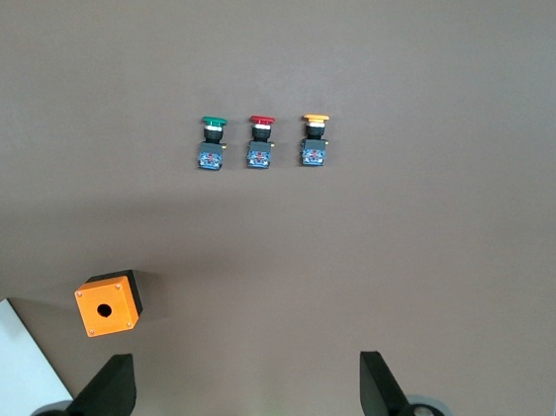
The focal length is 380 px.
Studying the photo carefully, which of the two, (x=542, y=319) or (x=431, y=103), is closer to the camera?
(x=431, y=103)

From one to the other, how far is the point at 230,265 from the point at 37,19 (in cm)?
46.5

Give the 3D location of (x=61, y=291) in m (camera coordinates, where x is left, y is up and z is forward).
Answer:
(0.360, -0.138, 0.623)

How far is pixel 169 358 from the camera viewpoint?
26.15 inches

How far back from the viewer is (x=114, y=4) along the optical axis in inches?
21.86

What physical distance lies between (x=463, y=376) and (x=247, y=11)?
0.753 meters

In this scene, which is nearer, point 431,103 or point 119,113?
point 119,113

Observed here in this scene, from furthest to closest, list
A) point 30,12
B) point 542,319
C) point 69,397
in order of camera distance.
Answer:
point 542,319
point 69,397
point 30,12

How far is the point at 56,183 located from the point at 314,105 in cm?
42.2

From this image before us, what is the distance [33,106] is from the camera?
1.869ft

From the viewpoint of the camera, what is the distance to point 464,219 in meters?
0.667

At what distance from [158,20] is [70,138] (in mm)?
223

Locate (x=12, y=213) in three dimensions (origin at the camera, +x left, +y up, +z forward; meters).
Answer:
(0.420, -0.010, 0.594)

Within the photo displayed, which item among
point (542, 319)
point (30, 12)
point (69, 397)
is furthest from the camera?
point (542, 319)

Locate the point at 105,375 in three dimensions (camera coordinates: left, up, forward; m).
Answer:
(0.059, -0.057, 0.127)

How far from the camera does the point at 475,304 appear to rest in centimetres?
70.0

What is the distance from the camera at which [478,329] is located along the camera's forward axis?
71.0 cm

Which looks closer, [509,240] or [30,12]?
[30,12]

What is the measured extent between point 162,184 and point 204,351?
0.993ft

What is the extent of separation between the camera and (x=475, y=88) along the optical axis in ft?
2.055

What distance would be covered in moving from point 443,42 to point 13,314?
2.685 ft

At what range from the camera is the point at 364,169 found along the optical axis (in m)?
0.635

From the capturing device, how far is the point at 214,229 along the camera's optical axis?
0.630 m
